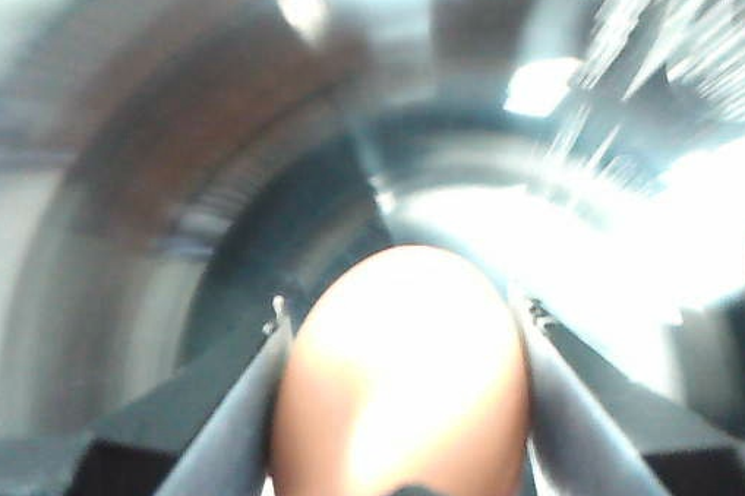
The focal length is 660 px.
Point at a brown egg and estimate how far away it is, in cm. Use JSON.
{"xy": [406, 382], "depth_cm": 9.4}
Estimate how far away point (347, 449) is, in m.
0.089
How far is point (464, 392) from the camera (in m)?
0.096
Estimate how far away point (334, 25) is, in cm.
17.9
